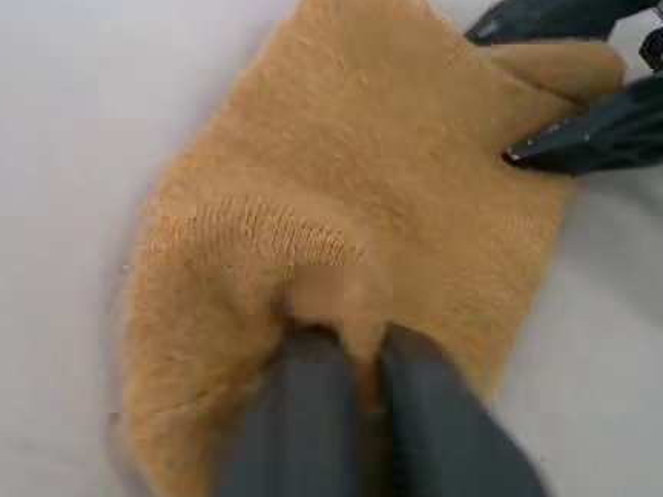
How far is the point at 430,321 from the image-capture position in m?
0.115

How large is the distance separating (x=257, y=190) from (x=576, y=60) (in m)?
0.109

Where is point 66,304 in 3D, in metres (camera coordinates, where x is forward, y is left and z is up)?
(0.098, 0.044, -0.009)

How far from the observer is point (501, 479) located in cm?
6.3

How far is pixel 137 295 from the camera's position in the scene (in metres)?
0.089

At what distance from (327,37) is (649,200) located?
0.326 ft

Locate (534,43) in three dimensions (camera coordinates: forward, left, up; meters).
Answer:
(0.164, -0.053, 0.054)

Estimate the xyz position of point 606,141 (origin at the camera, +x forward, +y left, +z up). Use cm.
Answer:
(14.7, -6.5, 2.5)

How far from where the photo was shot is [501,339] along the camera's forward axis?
12.4cm

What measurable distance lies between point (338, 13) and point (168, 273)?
0.078 metres

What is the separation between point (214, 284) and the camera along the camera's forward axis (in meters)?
0.089

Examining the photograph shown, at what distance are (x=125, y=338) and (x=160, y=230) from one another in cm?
1.7

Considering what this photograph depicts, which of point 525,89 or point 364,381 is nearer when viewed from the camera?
point 364,381

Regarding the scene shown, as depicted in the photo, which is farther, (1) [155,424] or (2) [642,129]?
(2) [642,129]

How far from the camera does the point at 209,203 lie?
91 mm

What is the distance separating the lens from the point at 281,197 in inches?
3.66

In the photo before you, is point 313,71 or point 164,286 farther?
point 313,71

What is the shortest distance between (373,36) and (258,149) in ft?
0.141

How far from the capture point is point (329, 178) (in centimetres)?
12.1

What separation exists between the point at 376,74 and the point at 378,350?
0.263 feet

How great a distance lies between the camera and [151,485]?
8.2 cm
